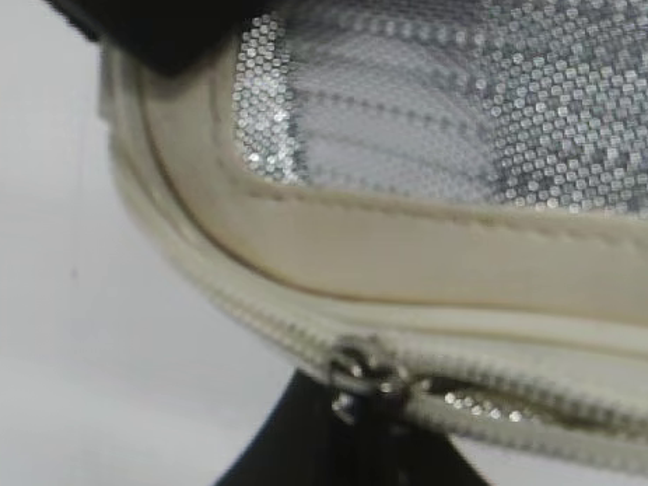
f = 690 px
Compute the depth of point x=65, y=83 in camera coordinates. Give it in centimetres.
Roughly 29.9 cm

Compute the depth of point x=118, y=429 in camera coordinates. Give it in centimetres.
Roughly 31.0 cm

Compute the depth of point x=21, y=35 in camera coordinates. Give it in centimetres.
Roughly 30.9 cm

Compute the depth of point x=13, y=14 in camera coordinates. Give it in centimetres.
Roughly 31.0 cm

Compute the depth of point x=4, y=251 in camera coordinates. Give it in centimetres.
Roughly 33.2 cm

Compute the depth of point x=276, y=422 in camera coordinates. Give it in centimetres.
Roughly 9.4 cm

